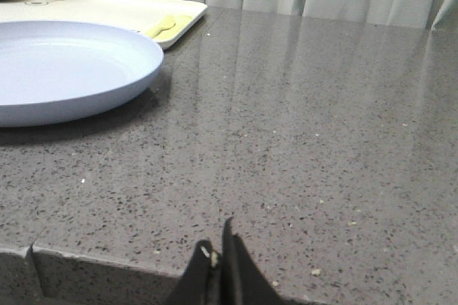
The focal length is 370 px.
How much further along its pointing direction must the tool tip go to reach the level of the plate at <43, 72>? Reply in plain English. Along where the gripper points, the separation between its tips and the plate at <43, 72> is 0.274 metres.
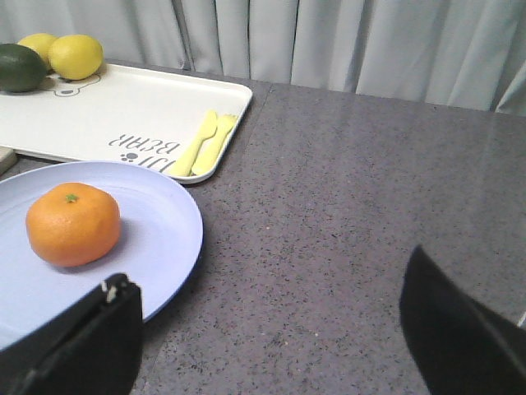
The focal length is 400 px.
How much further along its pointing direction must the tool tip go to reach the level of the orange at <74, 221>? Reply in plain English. Along where the gripper points, the separation between its tips and the orange at <74, 221> is 0.194 metres.
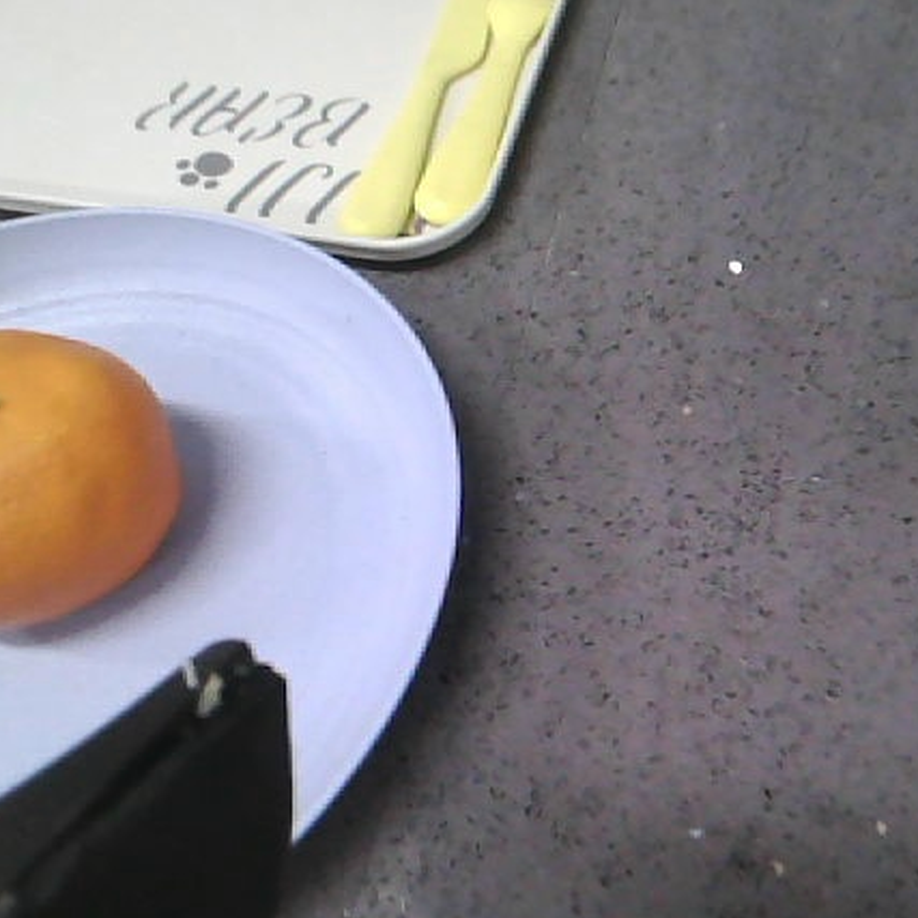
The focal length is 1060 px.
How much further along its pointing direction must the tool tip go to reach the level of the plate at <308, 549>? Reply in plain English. Along where the gripper points, the separation between its tips and the plate at <308, 549> is 0.156 metres.
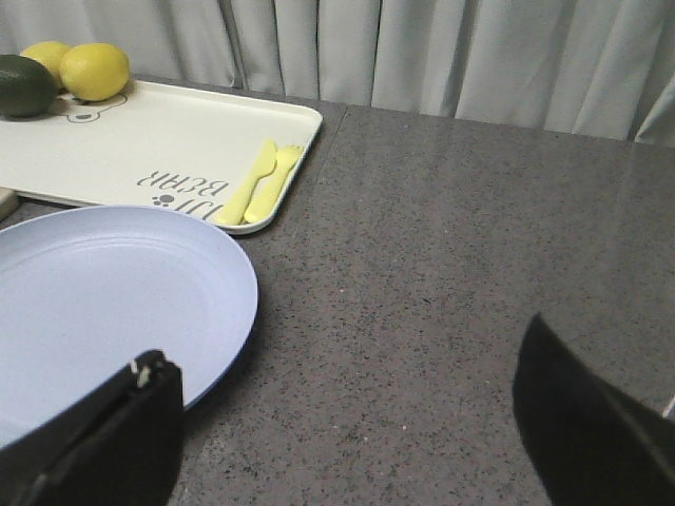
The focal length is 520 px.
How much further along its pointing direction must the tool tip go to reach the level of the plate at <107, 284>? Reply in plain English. Along where the gripper points, the separation between its tips and the plate at <107, 284> is 0.260 metres.
